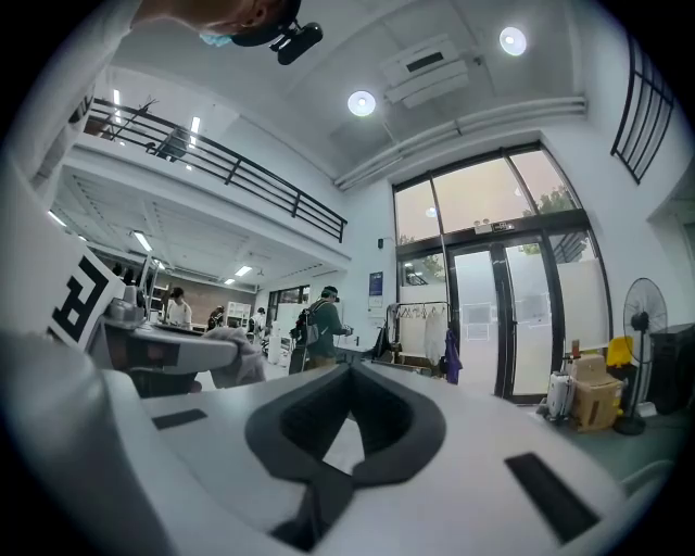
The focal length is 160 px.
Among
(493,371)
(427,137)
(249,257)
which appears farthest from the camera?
(249,257)

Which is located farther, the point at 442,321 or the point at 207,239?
the point at 207,239

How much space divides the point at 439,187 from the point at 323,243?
2664mm

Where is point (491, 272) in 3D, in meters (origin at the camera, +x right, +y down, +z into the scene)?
(2.112, -0.161, 2.023)

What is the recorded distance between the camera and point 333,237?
362.9 centimetres

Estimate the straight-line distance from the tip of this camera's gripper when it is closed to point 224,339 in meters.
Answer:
0.12

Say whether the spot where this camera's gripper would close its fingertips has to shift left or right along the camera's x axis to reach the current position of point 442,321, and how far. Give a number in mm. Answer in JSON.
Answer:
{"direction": "right", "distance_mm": 1287}

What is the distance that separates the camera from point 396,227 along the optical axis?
3.32 meters

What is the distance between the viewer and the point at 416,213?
311.5cm

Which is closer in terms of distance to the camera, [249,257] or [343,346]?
[343,346]

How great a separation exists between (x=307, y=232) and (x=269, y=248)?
1.08 meters

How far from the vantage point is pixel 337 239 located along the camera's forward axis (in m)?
3.70

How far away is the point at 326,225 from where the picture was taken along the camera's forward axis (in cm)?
349.5

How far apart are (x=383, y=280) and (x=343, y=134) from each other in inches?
139.32

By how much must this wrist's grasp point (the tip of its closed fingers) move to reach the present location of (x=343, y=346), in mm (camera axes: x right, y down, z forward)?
(-126, 1136, 2808)

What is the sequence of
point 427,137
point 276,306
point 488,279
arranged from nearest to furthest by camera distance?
point 488,279 < point 427,137 < point 276,306

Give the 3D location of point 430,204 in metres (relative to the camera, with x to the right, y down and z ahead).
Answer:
(1.604, -1.572, 2.935)

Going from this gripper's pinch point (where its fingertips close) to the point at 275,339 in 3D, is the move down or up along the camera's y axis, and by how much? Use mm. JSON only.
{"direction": "down", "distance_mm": 1670}

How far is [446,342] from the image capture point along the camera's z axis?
1.95 meters

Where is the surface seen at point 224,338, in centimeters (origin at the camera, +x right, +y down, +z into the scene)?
(-12.7, 5.6, 13.7)

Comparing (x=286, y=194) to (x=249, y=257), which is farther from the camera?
(x=249, y=257)

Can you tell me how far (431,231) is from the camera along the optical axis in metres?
2.82

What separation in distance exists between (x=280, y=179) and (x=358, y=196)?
2025mm

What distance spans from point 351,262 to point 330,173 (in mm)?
2466

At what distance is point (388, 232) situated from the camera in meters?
3.13

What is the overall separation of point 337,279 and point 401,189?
2.63 metres

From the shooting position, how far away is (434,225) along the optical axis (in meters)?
2.79
